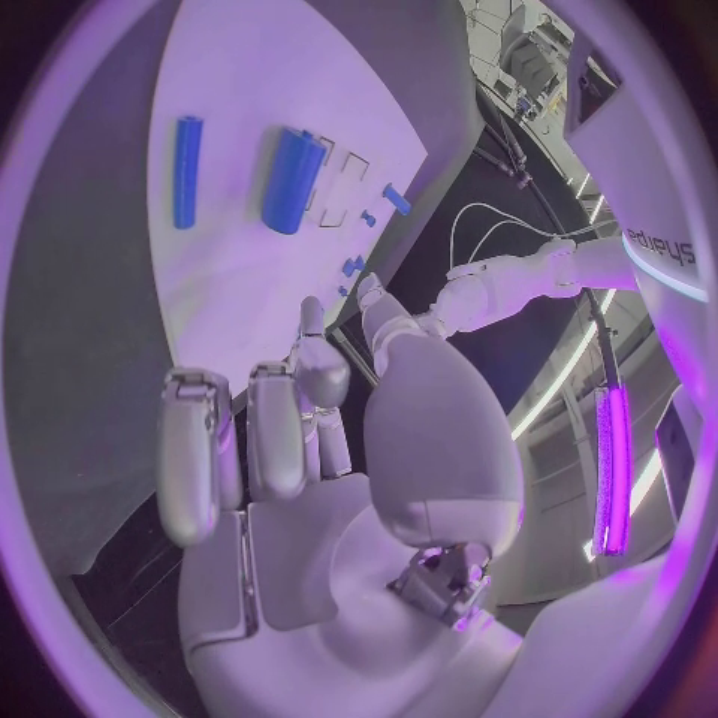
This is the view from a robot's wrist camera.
[request] Range to the cylinder at (292, 180)?
[reply] 111 mm
[request] Checking: how far is the spot at (471, 231) from my camera right now?
[reply] 602 mm
[request] Is the separation between the spot at (352, 410) and the camera under 2000 mm?
[reply] yes
[request] Hey, which is nearer the camera, the spot at (256, 171) or the spot at (462, 186)?
[reply] the spot at (256, 171)
